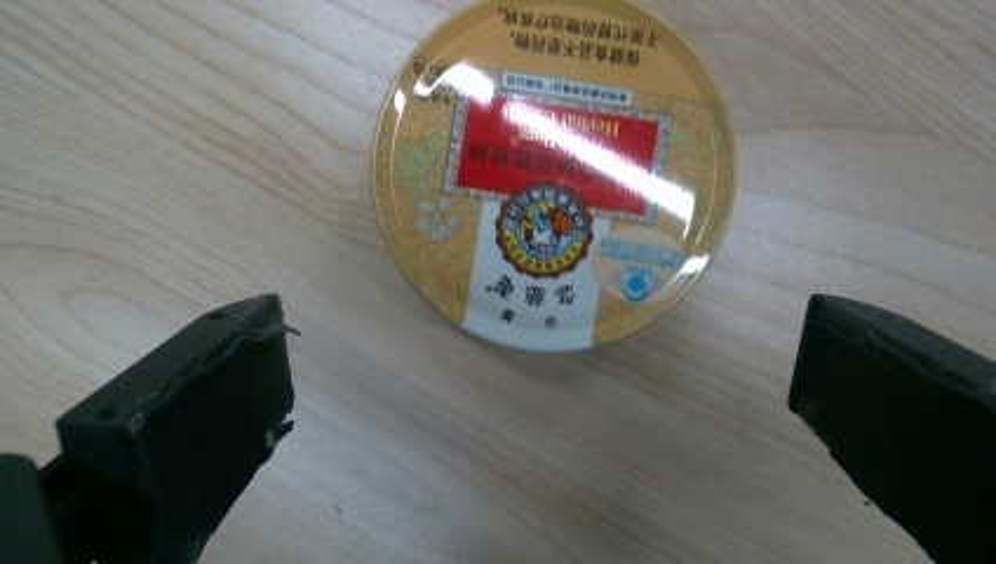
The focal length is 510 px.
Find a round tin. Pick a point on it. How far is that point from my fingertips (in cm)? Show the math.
Where the fingertips would meet: at (537, 311), depth: about 11.2 cm
Round tin: at (555, 158), depth: about 9.7 cm
Forward = object depth - fingertip depth = 9.7 - 11.2 = -1.5 cm
Right of the fingertips: about 0.2 cm
Down from the fingertips: about -3.0 cm
Total distance = sqrt(forward^2 + right^2 + down^2) = sqrt((-1.5)^2 + 0.2^2 + (-3.0)^2) = 3.4 cm
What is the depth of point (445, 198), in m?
0.097
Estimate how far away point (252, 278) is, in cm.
12.2
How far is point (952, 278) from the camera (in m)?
0.121
